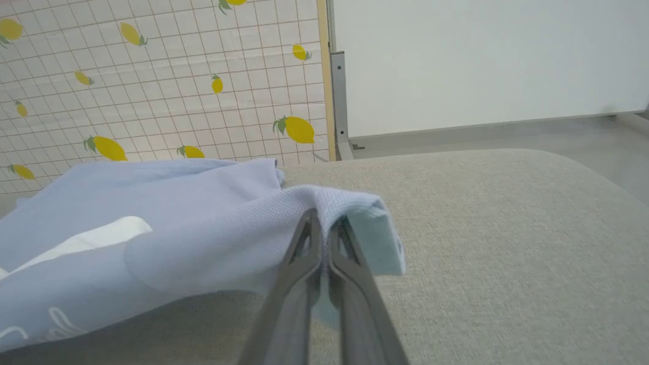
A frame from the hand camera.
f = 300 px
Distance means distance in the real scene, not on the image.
How far do you reckon the spot at 30,175 is from the spot at 412,45? 126 centimeters
Out of the spot at 326,345 and the spot at 484,81, which is closer in? the spot at 326,345
Which is nearest the camera out of the spot at 72,14 and the spot at 412,45? the spot at 72,14
Looking at this photo, is the spot at 630,164 farther from the camera than the spot at 273,110? (Y/N) Y
depth from camera for the spot at 30,175 92 centimeters
